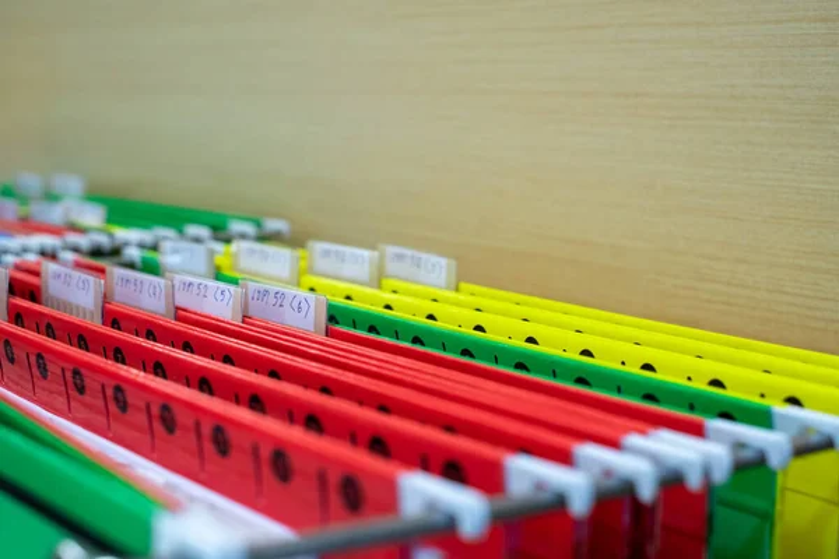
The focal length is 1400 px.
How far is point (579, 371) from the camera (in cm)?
54.5
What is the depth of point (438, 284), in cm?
69.5
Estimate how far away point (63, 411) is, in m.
0.556
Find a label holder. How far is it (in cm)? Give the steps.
Location: (285, 306)
Opposite edges: (239, 284), (325, 317)
Apparent size = sqrt((325 - 239)^2 + (317 - 284)^2) = 92 px
Real size ≈ 4.0 cm
Depth = focal length * real size / apparent size = 1400 * 4.0 / 92 = 60.9 cm
